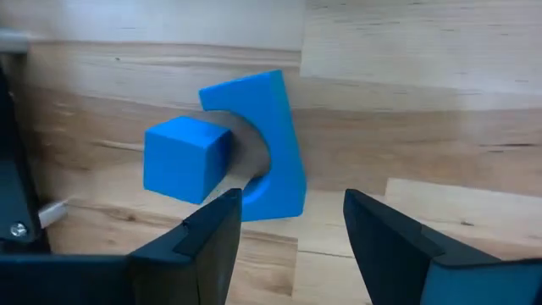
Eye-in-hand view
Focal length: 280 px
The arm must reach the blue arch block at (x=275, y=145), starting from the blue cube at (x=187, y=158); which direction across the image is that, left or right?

right

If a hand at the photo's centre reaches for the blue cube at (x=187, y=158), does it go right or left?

left

